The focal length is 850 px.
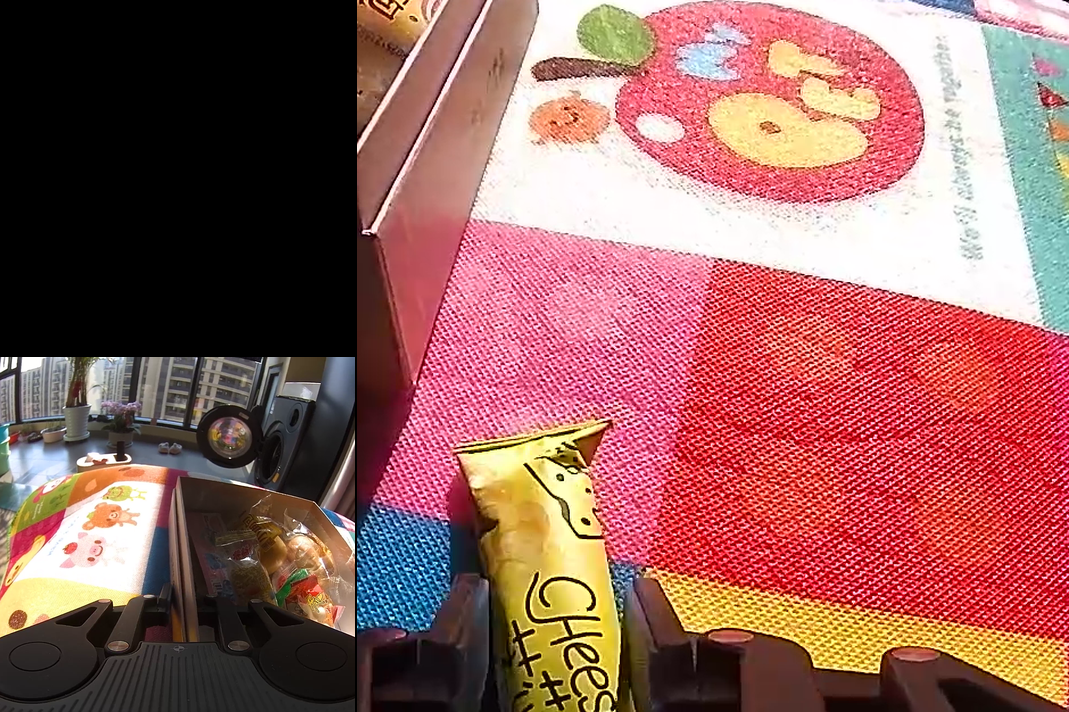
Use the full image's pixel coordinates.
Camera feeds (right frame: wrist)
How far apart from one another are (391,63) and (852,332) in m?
0.15

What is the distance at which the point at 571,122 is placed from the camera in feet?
0.91

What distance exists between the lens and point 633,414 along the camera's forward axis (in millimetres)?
204

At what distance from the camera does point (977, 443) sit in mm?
210

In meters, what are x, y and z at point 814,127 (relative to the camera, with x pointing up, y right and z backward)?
(0.080, 0.037, -0.292)

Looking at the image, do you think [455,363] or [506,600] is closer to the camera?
[506,600]

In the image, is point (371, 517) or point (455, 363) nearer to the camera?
point (371, 517)

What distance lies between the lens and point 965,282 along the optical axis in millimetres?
249

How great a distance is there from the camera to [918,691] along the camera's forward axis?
8.4 centimetres

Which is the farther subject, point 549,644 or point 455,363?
point 455,363

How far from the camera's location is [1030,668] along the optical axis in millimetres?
173

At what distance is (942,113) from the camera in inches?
12.23

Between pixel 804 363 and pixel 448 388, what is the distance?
0.298 ft

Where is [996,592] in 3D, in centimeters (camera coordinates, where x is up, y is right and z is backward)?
(-5.3, 6.7, -18.4)

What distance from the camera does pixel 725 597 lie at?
17.6 centimetres

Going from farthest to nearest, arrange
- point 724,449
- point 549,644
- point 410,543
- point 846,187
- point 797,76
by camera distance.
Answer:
1. point 797,76
2. point 846,187
3. point 724,449
4. point 410,543
5. point 549,644

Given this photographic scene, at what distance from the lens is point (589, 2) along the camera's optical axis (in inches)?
13.18

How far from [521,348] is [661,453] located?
47mm

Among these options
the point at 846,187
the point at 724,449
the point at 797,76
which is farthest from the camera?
the point at 797,76

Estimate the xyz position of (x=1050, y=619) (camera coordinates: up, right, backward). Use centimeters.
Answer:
(-5.9, 8.1, -18.1)

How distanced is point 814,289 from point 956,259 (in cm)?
5.1

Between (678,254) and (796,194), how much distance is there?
4.9cm
